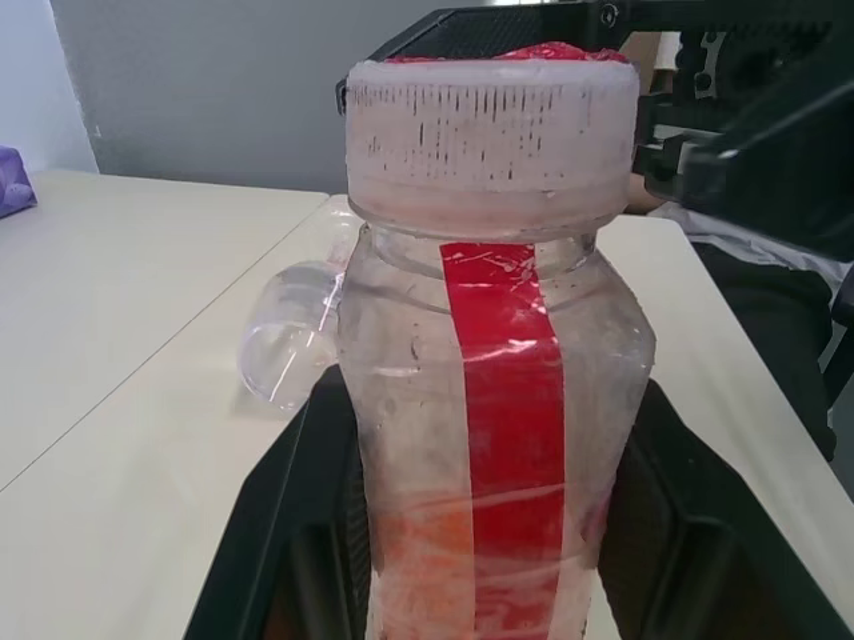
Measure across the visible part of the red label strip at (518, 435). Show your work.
Real span ≈ 1.1 cm
Edges: (468, 440), (563, 432)
Apparent span = sqrt((563 - 468)^2 + (440 - 432)^2) = 95 px
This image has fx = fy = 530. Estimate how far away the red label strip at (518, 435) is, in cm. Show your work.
Distance from the camera = focal length * real span / apparent span = 530 * 1.1 / 95 = 6.1 cm
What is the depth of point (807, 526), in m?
0.243
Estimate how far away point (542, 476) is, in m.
0.062
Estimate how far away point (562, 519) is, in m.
0.066
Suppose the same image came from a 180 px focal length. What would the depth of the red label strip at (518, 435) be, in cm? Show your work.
Distance from the camera = focal length * real span / apparent span = 180 * 1.1 / 95 = 2.1 cm
